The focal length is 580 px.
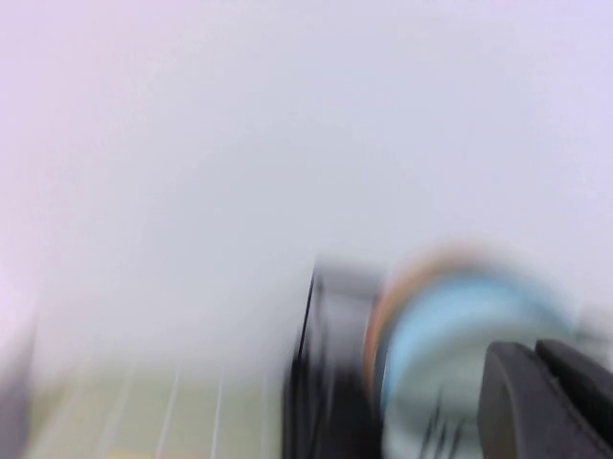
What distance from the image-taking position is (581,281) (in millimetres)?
629

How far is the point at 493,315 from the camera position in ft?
1.712

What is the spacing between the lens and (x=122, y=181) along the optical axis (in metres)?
0.592

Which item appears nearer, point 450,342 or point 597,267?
point 450,342

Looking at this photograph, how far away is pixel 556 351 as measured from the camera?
0.344 feet

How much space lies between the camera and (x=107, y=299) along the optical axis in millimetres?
636

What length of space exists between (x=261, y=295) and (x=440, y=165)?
234mm

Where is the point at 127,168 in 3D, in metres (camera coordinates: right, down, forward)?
(-0.178, -0.069, 0.588)

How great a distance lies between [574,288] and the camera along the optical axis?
2.072 feet

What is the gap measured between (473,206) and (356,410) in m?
0.238

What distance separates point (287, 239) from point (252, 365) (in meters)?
0.159

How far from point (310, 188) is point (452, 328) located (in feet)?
0.643

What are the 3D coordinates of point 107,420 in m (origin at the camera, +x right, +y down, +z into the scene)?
(-0.192, 0.180, 0.573)

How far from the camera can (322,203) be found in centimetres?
59.7

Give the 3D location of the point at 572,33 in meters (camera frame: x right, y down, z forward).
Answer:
(0.248, -0.188, 0.539)

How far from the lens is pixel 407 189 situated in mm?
592

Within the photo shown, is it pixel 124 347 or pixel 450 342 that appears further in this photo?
pixel 124 347

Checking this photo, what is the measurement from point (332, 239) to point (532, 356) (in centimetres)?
50.9

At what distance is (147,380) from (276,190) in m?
0.266

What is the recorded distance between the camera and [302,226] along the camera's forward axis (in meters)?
0.606
